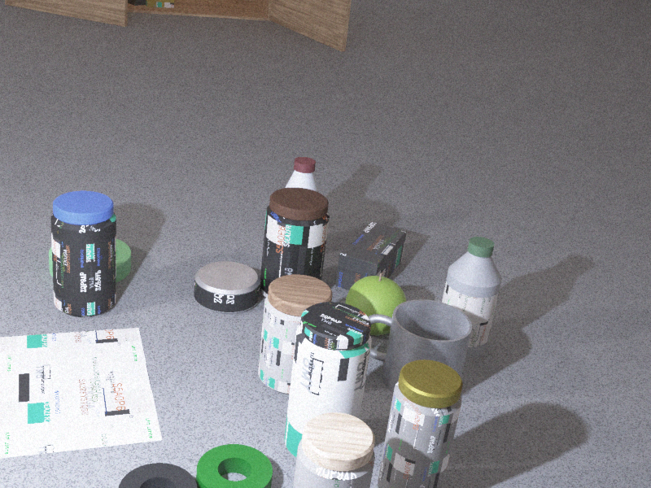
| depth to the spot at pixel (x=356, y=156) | 1640 mm |
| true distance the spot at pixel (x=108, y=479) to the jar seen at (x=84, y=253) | 297 mm |
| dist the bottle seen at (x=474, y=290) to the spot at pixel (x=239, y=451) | 352 mm |
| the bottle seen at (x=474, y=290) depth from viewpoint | 998 mm |
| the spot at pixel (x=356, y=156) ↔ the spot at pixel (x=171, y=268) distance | 591 mm |
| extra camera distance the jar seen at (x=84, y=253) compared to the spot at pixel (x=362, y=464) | 315 mm |
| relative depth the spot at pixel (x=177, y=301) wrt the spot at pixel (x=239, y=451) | 272 mm |
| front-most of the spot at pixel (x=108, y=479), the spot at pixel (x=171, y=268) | the spot at pixel (x=108, y=479) |
